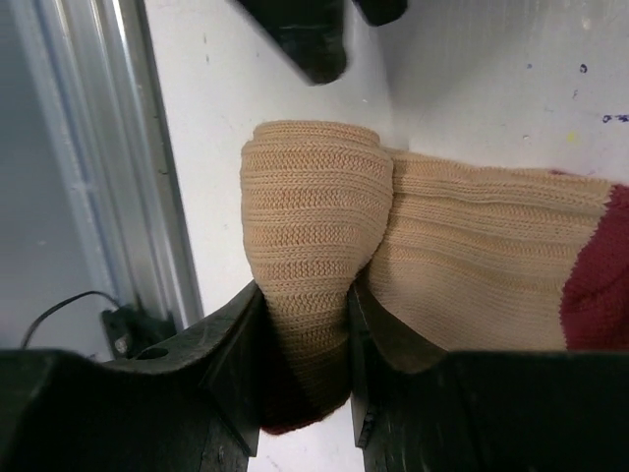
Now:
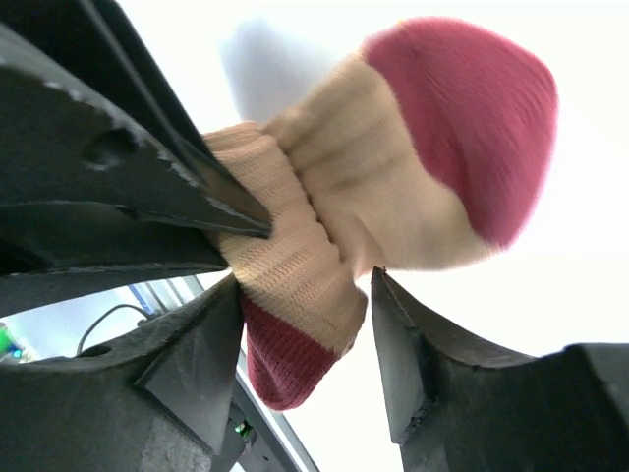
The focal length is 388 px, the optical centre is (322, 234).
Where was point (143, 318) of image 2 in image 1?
[109, 306]
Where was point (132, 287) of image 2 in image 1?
[111, 271]
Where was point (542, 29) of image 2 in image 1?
out of view
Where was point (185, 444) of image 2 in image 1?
on the gripper
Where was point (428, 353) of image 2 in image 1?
on the gripper
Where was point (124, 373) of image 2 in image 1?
on the gripper
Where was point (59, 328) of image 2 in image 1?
out of view
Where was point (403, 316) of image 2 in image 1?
on the gripper
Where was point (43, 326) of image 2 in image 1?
out of view
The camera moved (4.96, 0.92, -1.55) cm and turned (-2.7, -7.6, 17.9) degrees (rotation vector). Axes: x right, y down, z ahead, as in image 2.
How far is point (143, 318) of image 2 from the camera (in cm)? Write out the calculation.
Same point in image 1: (109, 306)
Lens distortion: small
Corrected for the turn = (109, 306) rotated by (2.7, 7.6, -17.9) degrees = (200, 334)
Parallax in x = 200 - 143 = 57 px
Pixels from centre = 200 - 322 = -122 px
Depth = (focal length * move right - pixels from centre * move ahead) / parallax = (388 * 4.96 - (-122) * (-1.55)) / 57 = (1924.48 - 189.1) / 57 = 1735.38 / 57 = 30.4 cm
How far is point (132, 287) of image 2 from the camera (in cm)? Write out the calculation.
Same point in image 1: (111, 271)
Lens distortion: small
Corrected for the turn = (111, 271) rotated by (2.7, 7.6, -17.9) degrees = (191, 303)
Parallax in x = 191 - 132 = 59 px
Pixels from centre = 191 - 322 = -131 px
Depth = (focal length * move right - pixels from centre * move ahead) / parallax = (388 * 4.96 - (-131) * (-1.55)) / 59 = (1924.48 - 203.05) / 59 = 1721.43 / 59 = 29.2 cm
